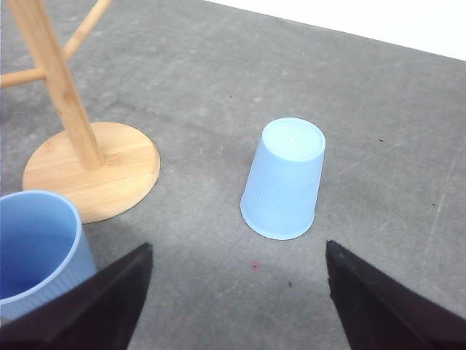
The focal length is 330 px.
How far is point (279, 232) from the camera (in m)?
0.339
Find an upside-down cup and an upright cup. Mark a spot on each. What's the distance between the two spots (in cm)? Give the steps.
Upside-down cup: at (284, 183), depth: about 29.4 cm
Upright cup: at (36, 249), depth: about 27.2 cm
Gap in the image plane: about 21.3 cm
Depth gap = 29.4 - 27.2 = 2.2 cm
Total distance = sqrt(gap in the image plane^2 + depth gap^2) = sqrt(21.3^2 + 2.2^2) = 21.4 cm
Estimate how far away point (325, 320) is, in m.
0.298
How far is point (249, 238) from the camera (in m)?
0.347
